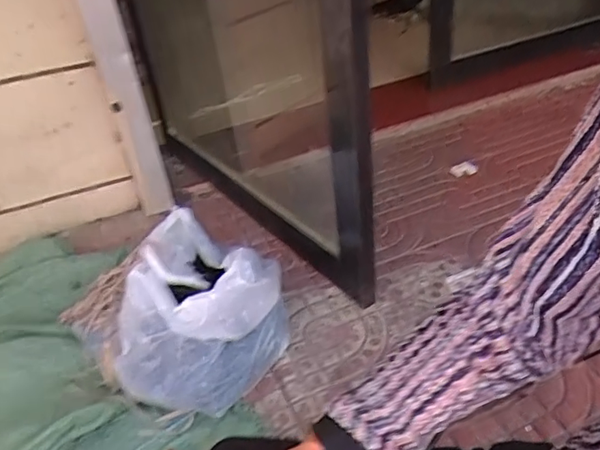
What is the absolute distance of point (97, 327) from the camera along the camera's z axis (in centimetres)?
103.9

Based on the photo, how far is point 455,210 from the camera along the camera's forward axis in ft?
4.737

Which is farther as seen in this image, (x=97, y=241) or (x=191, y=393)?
(x=97, y=241)

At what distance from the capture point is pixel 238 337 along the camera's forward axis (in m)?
0.964

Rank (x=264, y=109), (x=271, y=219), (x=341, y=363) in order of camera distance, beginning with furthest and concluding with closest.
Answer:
(x=264, y=109) → (x=271, y=219) → (x=341, y=363)

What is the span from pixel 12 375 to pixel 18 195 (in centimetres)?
54.1

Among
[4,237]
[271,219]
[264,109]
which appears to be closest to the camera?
[271,219]

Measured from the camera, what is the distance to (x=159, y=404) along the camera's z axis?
3.037 ft

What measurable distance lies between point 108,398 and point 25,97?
71.5cm

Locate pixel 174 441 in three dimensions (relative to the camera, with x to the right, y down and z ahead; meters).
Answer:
(-0.210, 0.362, 0.887)

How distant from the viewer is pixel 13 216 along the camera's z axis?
4.500ft

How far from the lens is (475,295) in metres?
0.383

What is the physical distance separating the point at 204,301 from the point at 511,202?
0.942m

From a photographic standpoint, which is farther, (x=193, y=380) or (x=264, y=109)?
(x=264, y=109)

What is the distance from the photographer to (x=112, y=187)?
1.476 meters

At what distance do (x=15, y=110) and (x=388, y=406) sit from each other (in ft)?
3.912

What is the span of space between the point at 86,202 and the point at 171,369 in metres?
0.732

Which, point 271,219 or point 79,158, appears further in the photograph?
point 79,158

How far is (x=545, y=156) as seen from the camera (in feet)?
5.395

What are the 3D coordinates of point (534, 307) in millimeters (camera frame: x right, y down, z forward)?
(150, 52, 339)

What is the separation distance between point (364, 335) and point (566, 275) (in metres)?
0.796

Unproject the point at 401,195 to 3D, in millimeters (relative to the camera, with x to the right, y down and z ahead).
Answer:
(291, -85, 1526)

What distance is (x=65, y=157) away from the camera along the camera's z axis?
1364 mm
